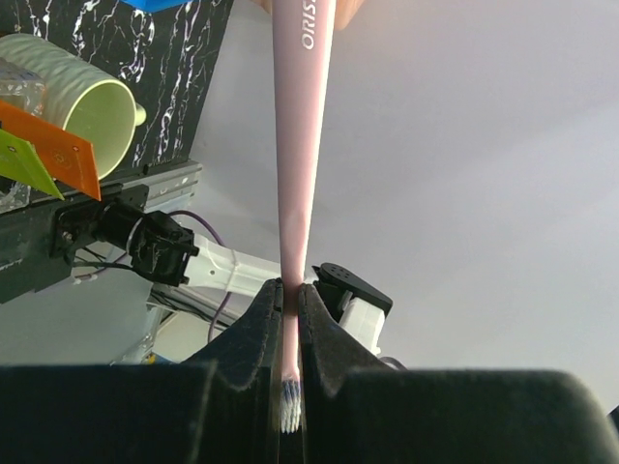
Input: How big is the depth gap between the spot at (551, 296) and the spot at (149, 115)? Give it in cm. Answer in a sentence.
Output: The spot at (551, 296) sits deeper in the scene than the spot at (149, 115), by 15.3 centimetres.
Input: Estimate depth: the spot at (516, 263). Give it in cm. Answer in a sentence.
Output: From where the picture was taken, the spot at (516, 263) is about 75.8 centimetres away.
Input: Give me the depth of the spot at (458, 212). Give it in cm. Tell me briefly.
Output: The depth at the spot at (458, 212) is 75.9 centimetres.
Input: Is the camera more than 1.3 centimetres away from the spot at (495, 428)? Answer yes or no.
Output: yes
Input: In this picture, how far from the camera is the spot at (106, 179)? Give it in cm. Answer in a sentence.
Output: In this image, the depth of the spot at (106, 179) is roughly 57.9 centimetres.
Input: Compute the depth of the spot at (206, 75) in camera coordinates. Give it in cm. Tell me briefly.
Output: The depth of the spot at (206, 75) is 72.7 centimetres.
